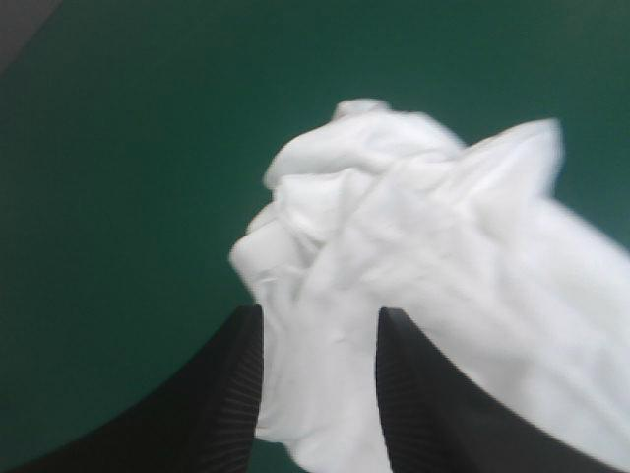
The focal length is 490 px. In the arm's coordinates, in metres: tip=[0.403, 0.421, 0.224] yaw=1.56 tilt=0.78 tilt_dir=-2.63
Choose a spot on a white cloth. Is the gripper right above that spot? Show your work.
White cloth: pixel (390, 214)
Going straight down, the gripper lands at: (431, 353)
Error right in the picture ≈ -0.016 m
Error up in the picture ≈ 0.068 m
Picture right, in the arm's axes = (cos(yaw), sin(yaw)) = (cos(1.56), sin(1.56)) = (0.011, 1.000)
Picture up, in the arm's axes = (-sin(yaw), cos(yaw)) = (-1.000, 0.011)
Move = error right · picture right + error up · picture up = -0.016 · (0.011, 1.000) + 0.068 · (-1.000, 0.011) = (-0.068, -0.015) m
New position = tip + move = (0.403, 0.421) + (-0.068, -0.015) = (0.335, 0.406) m
Distance to move = √((-0.068)² + (-0.015)²) = 0.070 m
Lined up (within 0.02 m)? 0.070 ≥ 0.02, so no
